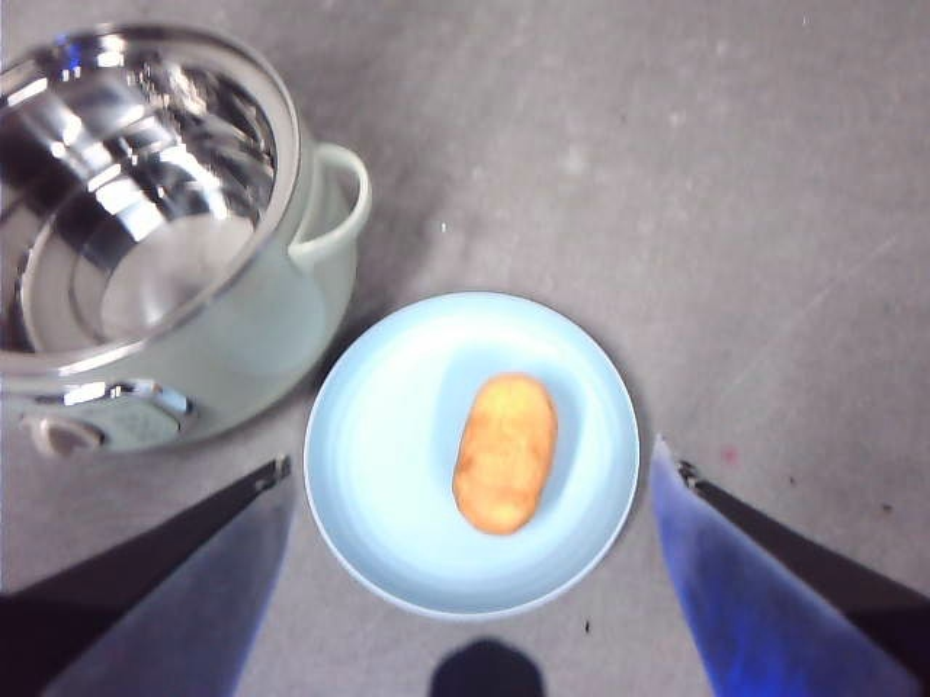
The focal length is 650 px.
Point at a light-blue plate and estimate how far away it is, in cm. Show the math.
Position in the image: (379, 465)
Opposite edges: (304, 455), (640, 455)
Apparent size = 640 − 304 = 336 px
True size ≈ 19.9 cm
Distance = focal length × true size ÷ apparent size = 650 × 19.9 ÷ 336 = 38.5 cm
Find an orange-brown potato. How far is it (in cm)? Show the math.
Position in the image: (504, 452)
Opposite edges: (486, 531), (525, 375)
Apparent size = √((525 − 486)² + (531 − 375)²) = 161 px
True size ≈ 8.8 cm
Distance = focal length × true size ÷ apparent size = 650 × 8.8 ÷ 161 = 35.5 cm
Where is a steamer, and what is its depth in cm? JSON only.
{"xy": [162, 234], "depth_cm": 47.0}
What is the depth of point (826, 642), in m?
0.08
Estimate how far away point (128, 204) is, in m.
0.46
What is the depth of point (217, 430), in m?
0.39
